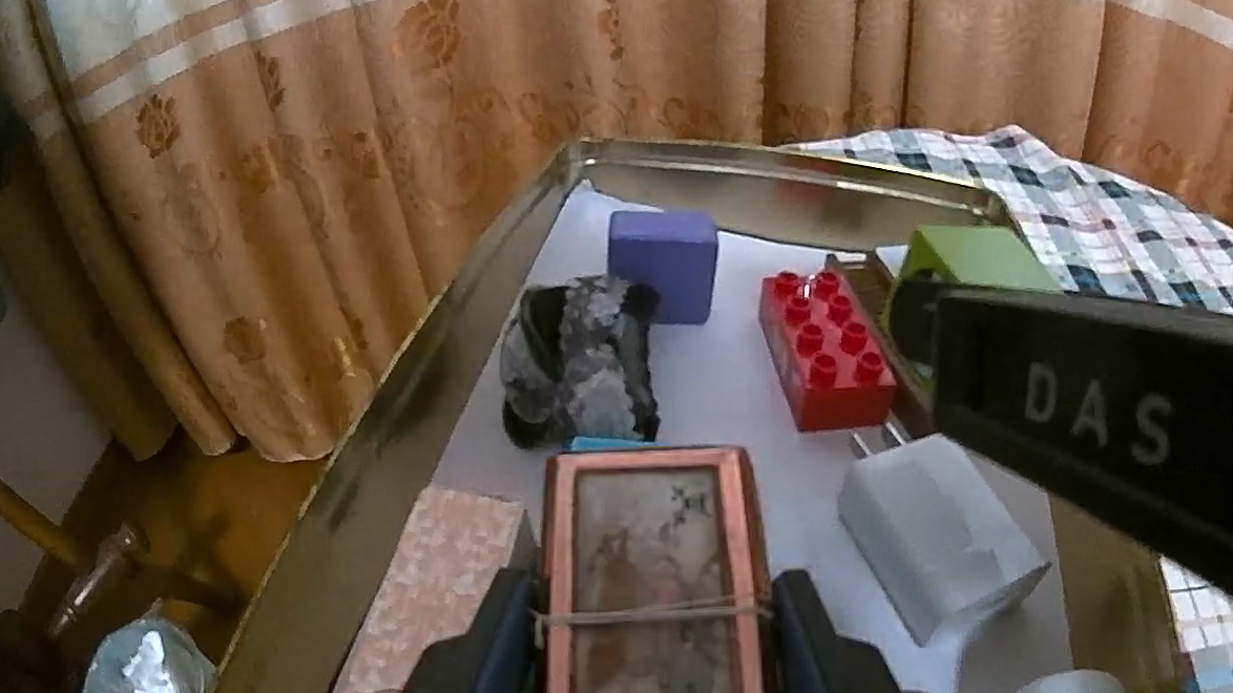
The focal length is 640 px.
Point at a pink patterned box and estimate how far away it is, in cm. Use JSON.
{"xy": [451, 578], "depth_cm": 12.2}
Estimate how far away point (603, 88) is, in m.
0.513
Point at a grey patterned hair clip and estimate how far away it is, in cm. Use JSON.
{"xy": [579, 361], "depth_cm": 19.0}
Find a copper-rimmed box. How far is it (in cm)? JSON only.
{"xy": [659, 630], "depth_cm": 10.5}
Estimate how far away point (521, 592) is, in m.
0.105
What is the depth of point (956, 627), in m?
0.145
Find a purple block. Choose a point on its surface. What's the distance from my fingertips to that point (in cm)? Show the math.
Where the fingertips would meet: pixel (648, 592), depth ≈ 13.1 cm
Purple block: pixel (663, 266), depth ≈ 22.2 cm
Ahead = object depth - fingertip depth = 22.2 - 13.1 = 9.1 cm
Right of the fingertips ≈ 0.5 cm
Down from the fingertips ≈ -9.1 cm
Straight-line distance = sqrt(ahead^2 + right^2 + down^2) = sqrt(9.1^2 + 0.5^2 + (-9.1)^2) = 12.9 cm
